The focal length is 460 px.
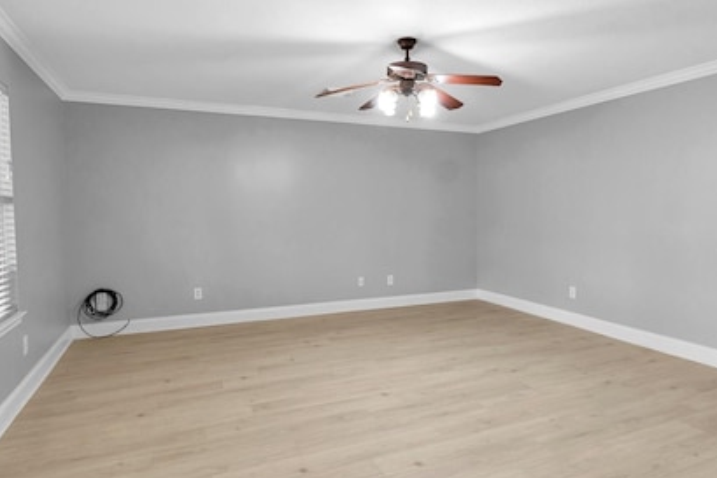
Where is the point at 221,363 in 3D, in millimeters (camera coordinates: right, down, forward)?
(-1086, 995, 3772)

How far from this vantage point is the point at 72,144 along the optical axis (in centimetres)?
444

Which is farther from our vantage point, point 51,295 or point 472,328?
point 472,328

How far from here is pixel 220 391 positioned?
10.6ft

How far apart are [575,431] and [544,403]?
1.22ft

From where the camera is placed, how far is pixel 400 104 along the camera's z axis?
4966mm

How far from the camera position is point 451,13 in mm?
2546

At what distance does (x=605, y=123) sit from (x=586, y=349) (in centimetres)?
215

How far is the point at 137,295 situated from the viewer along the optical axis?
15.5ft

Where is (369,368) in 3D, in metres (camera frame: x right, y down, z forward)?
(0.09, 1.01, 3.61)

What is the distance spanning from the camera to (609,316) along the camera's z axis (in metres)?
4.36

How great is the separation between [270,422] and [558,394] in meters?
1.88

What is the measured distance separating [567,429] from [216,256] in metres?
3.70

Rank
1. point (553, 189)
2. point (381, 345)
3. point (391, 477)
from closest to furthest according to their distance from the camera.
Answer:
point (391, 477) → point (381, 345) → point (553, 189)

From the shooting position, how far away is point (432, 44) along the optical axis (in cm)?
303

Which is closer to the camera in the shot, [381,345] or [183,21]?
[183,21]

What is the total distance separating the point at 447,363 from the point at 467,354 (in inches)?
11.3

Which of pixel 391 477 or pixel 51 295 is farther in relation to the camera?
pixel 51 295

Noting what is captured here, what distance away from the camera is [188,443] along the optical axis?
98.8 inches

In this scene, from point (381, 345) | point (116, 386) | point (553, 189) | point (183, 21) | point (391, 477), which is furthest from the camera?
point (553, 189)

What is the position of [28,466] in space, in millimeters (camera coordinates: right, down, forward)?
(-1580, 1095, 2317)

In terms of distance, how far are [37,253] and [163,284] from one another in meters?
1.42

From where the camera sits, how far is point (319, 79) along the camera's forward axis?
389cm
